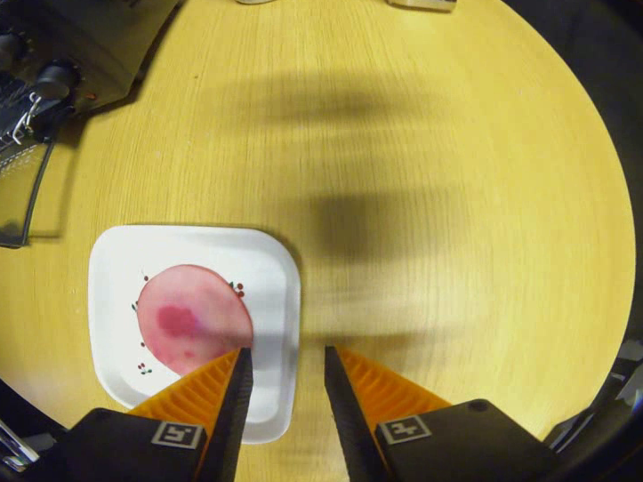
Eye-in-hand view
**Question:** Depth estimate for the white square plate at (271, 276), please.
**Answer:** roughly 16.5 centimeters

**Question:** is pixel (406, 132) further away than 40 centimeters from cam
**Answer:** no

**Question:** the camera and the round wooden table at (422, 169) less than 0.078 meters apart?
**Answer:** no

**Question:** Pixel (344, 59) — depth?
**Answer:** roughly 17.9 centimeters

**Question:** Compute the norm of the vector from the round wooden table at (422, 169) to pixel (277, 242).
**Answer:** roughly 10.0 centimeters

